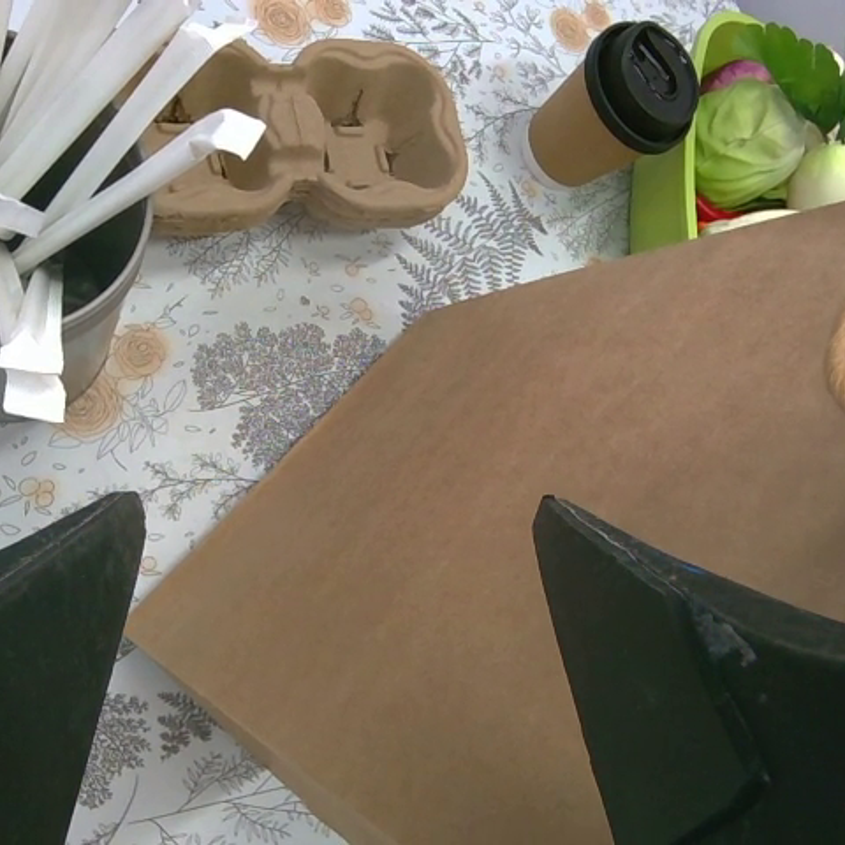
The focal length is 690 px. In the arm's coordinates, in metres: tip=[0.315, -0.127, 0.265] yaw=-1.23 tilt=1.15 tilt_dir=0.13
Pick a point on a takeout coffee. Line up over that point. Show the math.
Takeout coffee: at (627, 104)
Where the gripper would land: (149, 557)
Offset right in the image ≈ 0.257 m
Offset up in the image ≈ 0.282 m
Image right, in the arm's axes = (cos(yaw), sin(yaw)) = (cos(-1.23), sin(-1.23)) = (0.334, -0.942)
Image up, in the arm's axes = (-sin(yaw), cos(yaw)) = (0.942, 0.334)
Move = offset right × image right + offset up × image up = 0.257 × (0.334, -0.942) + 0.282 × (0.942, 0.334) = (0.351, -0.148) m
Target = tip + move = (0.315, -0.127) + (0.351, -0.148) = (0.666, -0.275) m
Length of the move = √(0.351² + (-0.148)²) = 0.381 m
Lined up before the move (within 0.02 m)? 0.381 ≥ 0.02, so no
